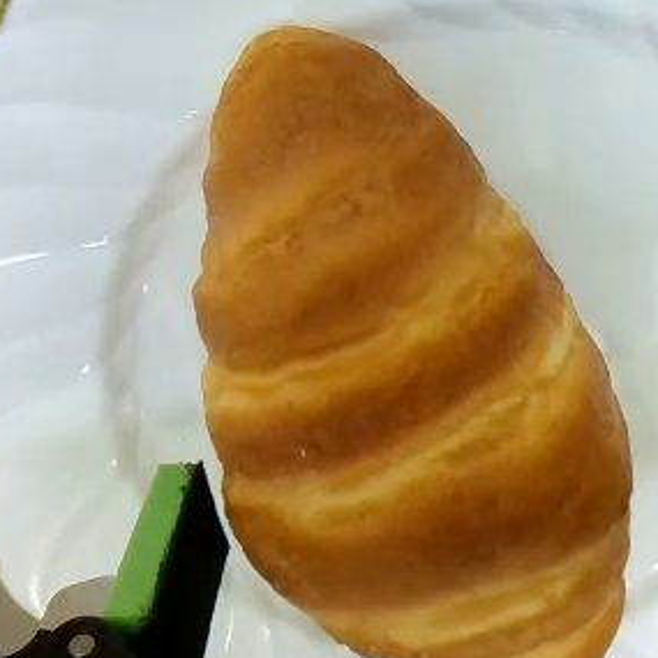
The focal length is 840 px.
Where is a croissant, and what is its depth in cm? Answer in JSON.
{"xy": [419, 437], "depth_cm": 11.7}
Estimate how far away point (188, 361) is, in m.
0.149
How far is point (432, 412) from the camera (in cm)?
11.7
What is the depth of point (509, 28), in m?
0.131
